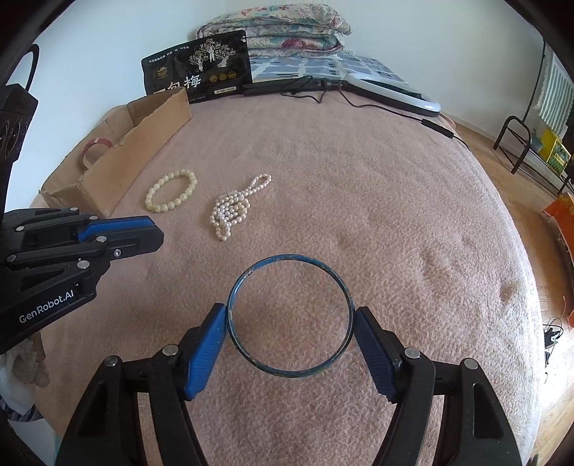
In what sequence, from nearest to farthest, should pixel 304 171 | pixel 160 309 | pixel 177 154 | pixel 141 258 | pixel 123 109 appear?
1. pixel 160 309
2. pixel 141 258
3. pixel 304 171
4. pixel 177 154
5. pixel 123 109

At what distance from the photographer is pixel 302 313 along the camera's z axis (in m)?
0.142

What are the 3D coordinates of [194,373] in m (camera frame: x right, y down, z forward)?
(-0.035, 0.046, 0.066)

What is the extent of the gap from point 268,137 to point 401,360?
0.902 feet

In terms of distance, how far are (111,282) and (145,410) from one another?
0.374 ft

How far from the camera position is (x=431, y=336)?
0.126 metres

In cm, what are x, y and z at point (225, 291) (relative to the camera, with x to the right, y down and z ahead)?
(-4.5, 3.0, 14.9)

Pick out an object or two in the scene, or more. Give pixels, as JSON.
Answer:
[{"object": "blue bangle", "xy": [291, 315]}]

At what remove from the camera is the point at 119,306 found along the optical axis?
139mm

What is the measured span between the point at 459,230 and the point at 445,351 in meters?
0.126

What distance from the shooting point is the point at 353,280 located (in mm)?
154

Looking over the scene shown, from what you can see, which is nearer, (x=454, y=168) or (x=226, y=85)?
(x=454, y=168)

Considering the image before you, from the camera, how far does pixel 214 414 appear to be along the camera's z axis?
104 mm

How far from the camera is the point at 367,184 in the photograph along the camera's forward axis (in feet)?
0.673

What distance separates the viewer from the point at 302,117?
0.965 feet

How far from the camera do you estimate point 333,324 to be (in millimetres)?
137

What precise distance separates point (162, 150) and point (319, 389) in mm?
338

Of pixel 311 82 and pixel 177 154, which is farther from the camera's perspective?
pixel 311 82
